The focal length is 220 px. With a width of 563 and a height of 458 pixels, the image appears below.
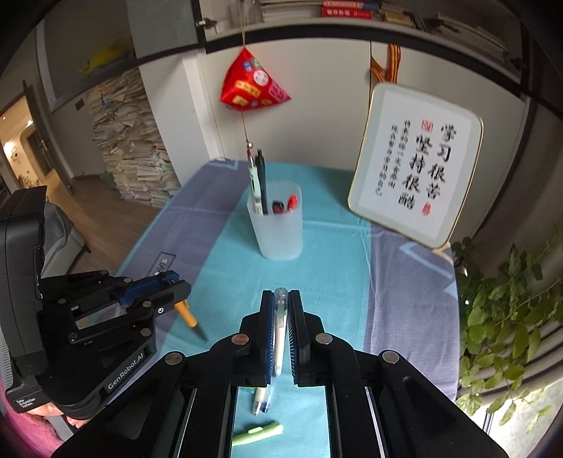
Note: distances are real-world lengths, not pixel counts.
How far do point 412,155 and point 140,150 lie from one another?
1272mm

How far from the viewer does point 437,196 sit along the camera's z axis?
10.64 inches

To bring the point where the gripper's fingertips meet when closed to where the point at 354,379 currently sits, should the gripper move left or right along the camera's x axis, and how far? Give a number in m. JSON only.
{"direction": "right", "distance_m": 0.023}

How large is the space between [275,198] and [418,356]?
29.0 cm

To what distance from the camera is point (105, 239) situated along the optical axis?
3.914 feet

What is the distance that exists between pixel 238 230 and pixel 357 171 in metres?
0.23

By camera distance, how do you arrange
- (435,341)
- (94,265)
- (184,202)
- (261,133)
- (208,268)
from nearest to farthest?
(435,341) < (208,268) < (184,202) < (261,133) < (94,265)

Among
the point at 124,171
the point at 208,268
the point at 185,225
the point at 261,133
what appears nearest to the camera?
the point at 208,268

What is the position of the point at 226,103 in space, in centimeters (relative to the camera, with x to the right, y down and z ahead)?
(-13.4, -34.4, 45.5)

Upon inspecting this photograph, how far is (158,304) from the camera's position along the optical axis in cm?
13.6

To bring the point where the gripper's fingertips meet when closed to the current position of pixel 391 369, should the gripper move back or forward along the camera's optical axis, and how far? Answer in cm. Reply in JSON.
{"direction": "back", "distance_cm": 7.0}

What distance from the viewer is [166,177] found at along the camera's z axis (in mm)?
1050

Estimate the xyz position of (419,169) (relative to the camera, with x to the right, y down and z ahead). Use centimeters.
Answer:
(21.8, -11.1, 27.5)

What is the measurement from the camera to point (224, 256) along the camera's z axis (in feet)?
1.11

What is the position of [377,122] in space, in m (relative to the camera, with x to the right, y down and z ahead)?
(0.157, -0.191, 0.287)

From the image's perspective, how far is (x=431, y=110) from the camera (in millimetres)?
227

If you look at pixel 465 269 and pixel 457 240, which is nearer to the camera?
pixel 465 269

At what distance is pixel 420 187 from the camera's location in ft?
0.93

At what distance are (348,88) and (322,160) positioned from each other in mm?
266

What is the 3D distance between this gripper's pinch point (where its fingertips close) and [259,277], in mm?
184

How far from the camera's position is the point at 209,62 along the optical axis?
49.7 centimetres

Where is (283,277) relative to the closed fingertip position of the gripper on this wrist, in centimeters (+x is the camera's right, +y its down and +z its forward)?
(0.3, 1.6, 17.6)

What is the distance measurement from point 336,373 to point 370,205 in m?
0.33

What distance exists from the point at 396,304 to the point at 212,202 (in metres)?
0.38

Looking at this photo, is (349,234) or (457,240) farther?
(457,240)

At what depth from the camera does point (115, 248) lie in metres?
1.12

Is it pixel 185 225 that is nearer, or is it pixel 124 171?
pixel 185 225
